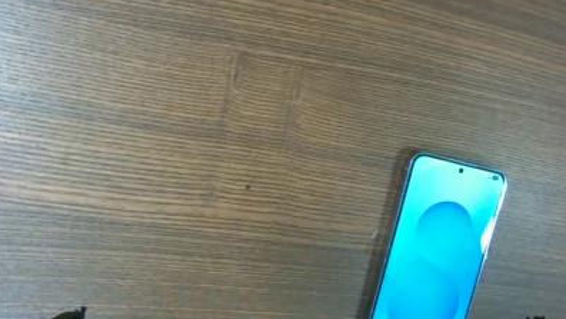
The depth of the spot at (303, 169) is 27.6 centimetres.
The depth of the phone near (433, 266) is 29.0 centimetres.
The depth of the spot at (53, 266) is 25.5 centimetres.
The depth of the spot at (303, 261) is 28.2 centimetres.
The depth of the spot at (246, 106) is 26.5 centimetres.
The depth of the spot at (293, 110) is 27.1 centimetres.
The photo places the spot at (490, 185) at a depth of 29.0 centimetres.
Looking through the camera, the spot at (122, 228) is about 26.0 centimetres away.
